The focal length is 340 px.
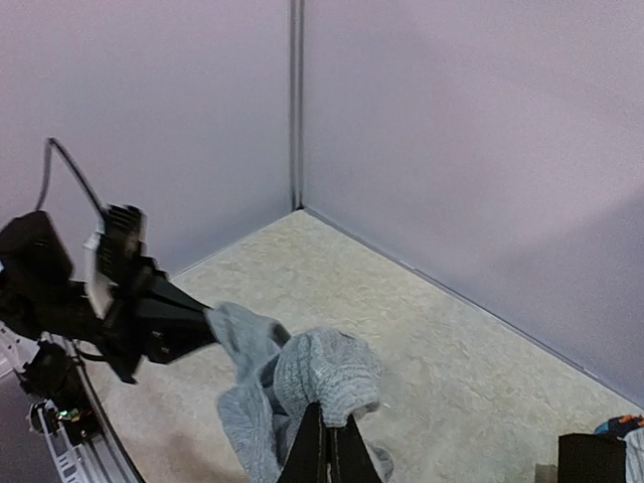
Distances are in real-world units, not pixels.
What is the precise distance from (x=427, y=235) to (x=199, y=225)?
54.6 cm

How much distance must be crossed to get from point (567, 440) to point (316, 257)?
2.160 ft

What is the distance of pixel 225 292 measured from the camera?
732mm

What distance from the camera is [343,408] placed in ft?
0.26

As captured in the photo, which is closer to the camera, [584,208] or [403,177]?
[584,208]

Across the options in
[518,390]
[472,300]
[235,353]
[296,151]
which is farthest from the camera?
[296,151]

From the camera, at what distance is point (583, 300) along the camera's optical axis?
0.53 m

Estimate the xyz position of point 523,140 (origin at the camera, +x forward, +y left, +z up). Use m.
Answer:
(0.510, -0.347, 0.174)

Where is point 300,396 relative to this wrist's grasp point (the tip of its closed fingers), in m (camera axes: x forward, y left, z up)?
(0.001, 0.008, 0.007)

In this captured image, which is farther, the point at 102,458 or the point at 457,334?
the point at 457,334

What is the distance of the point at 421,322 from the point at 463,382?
16.0 centimetres

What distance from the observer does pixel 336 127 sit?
80.5cm

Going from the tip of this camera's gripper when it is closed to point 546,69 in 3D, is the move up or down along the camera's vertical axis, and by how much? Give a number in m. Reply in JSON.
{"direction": "up", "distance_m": 0.327}

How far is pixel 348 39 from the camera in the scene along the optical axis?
2.182ft

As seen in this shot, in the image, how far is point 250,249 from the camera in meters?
0.85

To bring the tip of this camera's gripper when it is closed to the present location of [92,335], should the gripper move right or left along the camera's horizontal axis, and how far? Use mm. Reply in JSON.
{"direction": "left", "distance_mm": 201}

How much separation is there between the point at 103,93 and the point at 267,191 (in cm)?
52.1

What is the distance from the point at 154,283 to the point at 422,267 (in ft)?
2.16

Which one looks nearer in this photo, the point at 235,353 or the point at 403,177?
the point at 235,353

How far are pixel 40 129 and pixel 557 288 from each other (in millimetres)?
1011

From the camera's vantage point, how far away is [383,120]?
703 millimetres

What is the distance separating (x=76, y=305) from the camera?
24.5 cm

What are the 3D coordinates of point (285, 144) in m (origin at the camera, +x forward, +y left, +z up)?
(0.910, 0.105, 0.261)

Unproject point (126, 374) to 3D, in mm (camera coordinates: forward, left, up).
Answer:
(234, 161, -110)

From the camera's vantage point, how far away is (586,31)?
34.8cm

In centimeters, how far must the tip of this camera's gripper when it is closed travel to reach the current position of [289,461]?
3.2

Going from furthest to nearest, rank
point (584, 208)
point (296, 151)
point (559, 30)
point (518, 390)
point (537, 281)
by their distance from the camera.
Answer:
point (296, 151), point (537, 281), point (518, 390), point (584, 208), point (559, 30)
